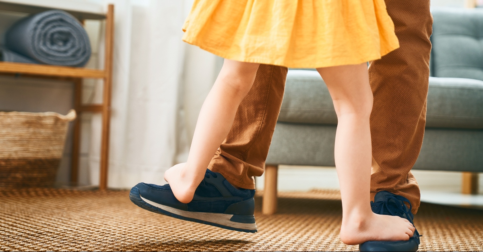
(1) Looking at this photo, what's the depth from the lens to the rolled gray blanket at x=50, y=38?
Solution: 2.27 m.
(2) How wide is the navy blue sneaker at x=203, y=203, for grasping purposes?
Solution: 0.12 m.
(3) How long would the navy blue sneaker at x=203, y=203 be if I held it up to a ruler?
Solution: 0.28 m.
